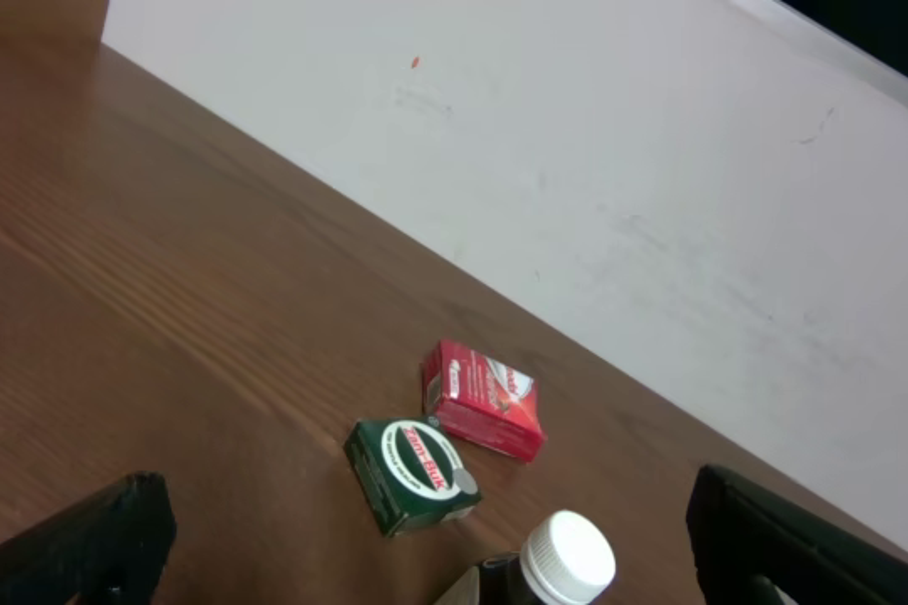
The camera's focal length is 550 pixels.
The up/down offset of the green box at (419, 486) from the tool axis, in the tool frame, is 15.1 centimetres down.
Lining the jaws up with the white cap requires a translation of 5.3 centimetres right and 9.4 centimetres down.
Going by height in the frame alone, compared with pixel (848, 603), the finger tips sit higher.
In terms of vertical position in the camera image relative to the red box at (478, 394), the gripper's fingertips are further down.
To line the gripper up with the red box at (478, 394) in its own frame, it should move 4.1 centimetres right and 15.4 centimetres down.
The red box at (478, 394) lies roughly 29.3 centimetres from the fingertips.
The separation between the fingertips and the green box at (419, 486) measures 21.6 centimetres.
